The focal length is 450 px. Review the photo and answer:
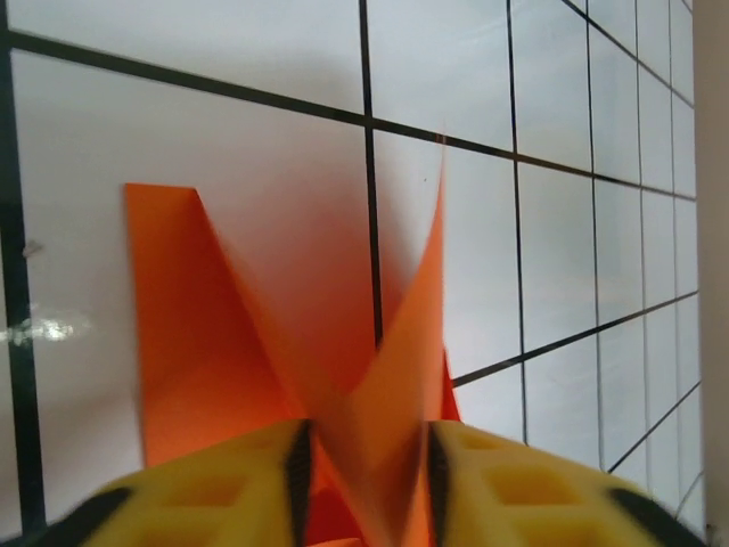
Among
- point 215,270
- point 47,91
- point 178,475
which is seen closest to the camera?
point 178,475

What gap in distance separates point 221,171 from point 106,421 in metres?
0.066

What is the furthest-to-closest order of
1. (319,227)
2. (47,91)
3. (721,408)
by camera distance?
(721,408) → (319,227) → (47,91)

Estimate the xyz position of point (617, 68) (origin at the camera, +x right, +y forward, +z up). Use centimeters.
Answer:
(18.5, 32.3, 15.0)

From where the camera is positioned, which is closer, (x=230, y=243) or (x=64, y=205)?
(x=64, y=205)

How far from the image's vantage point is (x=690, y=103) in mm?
475

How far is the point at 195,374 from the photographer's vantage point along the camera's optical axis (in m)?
0.113

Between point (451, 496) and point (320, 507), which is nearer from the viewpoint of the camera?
point (451, 496)

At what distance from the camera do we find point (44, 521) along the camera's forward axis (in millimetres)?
92

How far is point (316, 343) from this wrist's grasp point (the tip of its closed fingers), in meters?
0.049

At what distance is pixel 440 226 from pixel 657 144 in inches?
12.71

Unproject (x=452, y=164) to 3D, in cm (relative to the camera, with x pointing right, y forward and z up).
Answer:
(3.7, 18.7, 4.6)

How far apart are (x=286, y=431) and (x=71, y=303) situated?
54mm

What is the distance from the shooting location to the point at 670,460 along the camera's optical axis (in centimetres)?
41.0

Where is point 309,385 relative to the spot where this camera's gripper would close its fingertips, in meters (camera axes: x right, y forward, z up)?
(-0.017, 0.039, 0.002)

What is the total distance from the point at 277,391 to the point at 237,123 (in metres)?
0.075

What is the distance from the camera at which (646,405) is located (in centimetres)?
36.4

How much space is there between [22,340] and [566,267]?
255 millimetres

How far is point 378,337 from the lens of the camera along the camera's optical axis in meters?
0.157

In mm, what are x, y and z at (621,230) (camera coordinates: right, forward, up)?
(188, 325, 33)

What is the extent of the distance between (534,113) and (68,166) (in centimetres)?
21.8

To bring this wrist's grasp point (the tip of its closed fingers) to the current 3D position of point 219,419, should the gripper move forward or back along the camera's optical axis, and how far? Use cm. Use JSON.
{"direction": "forward", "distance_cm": 2.3}

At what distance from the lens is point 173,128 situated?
110 mm

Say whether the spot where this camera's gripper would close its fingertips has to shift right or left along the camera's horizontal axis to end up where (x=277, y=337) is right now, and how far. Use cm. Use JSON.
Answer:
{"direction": "left", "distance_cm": 2.6}

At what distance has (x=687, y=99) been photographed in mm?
464

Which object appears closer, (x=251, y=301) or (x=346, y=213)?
(x=251, y=301)

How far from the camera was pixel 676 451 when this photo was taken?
16.64 inches
